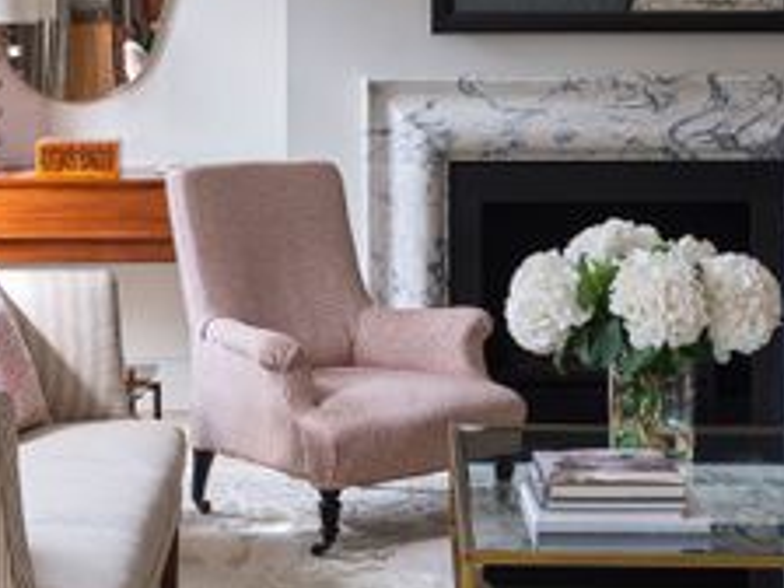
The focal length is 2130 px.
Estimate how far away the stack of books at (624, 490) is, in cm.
382.8
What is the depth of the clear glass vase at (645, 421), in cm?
416.4
